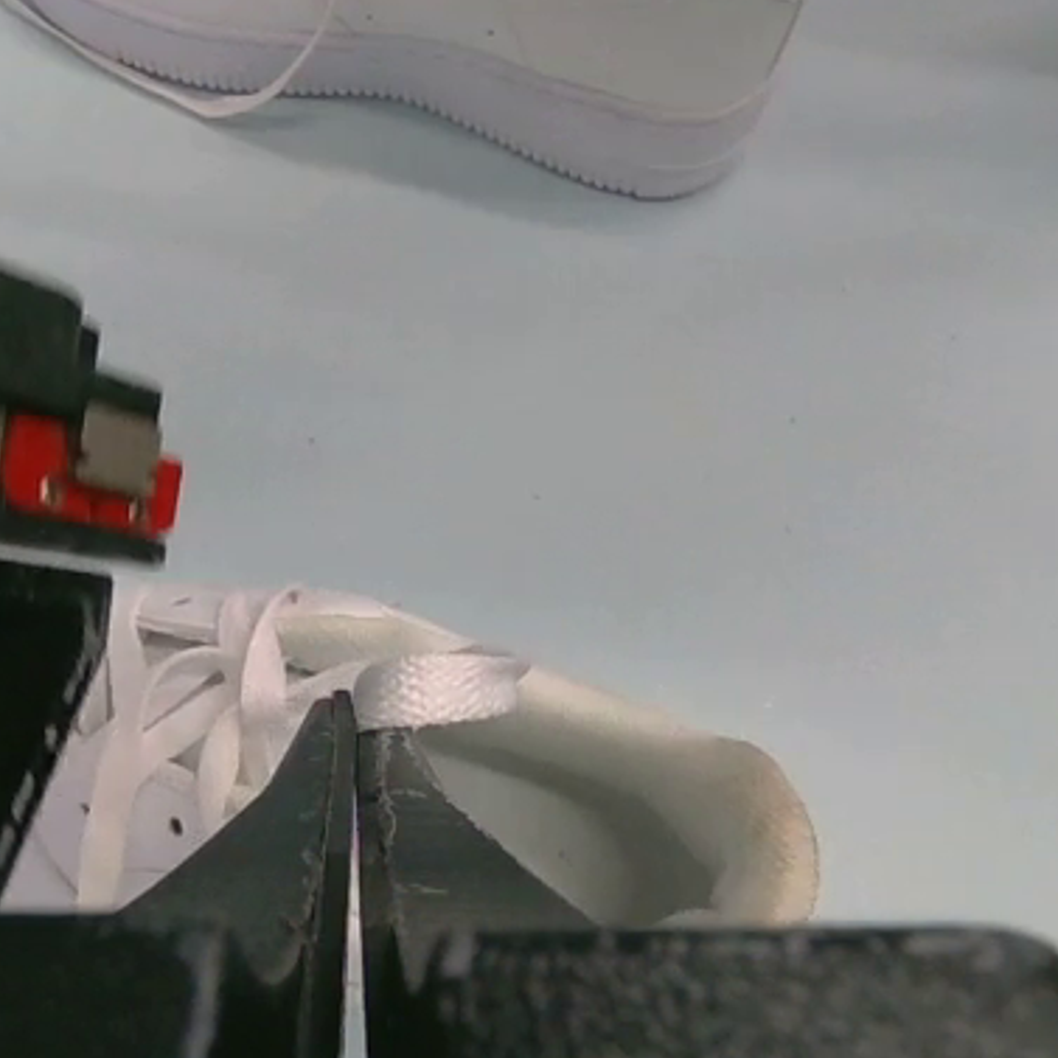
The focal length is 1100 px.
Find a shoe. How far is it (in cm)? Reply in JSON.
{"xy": [613, 49], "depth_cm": 33.1}
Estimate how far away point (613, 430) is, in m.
0.35
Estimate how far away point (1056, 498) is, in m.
0.34
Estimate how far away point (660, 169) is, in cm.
36.9
